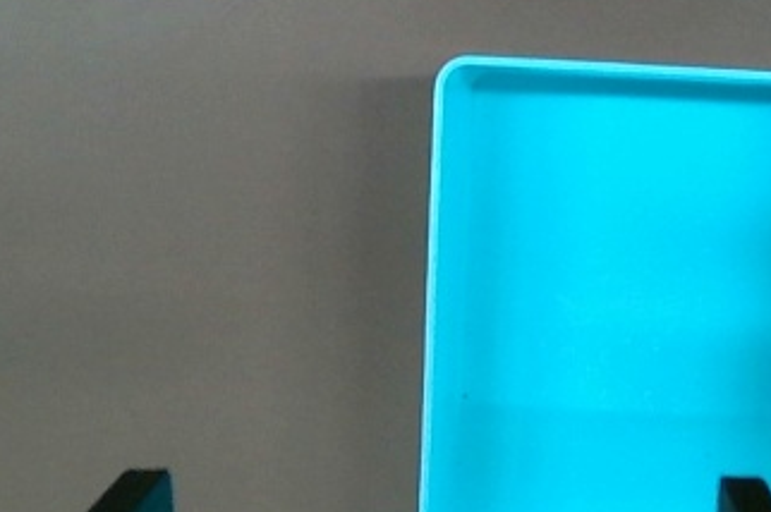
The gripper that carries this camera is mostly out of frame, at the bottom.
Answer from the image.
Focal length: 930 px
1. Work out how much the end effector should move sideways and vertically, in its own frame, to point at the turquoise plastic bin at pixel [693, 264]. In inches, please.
Aligning the claw with the turquoise plastic bin at pixel [693, 264] in the gripper's own frame takes 4.5 inches right and 1.6 inches down.
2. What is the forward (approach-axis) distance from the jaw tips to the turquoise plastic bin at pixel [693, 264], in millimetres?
About 354 millimetres, forward only.
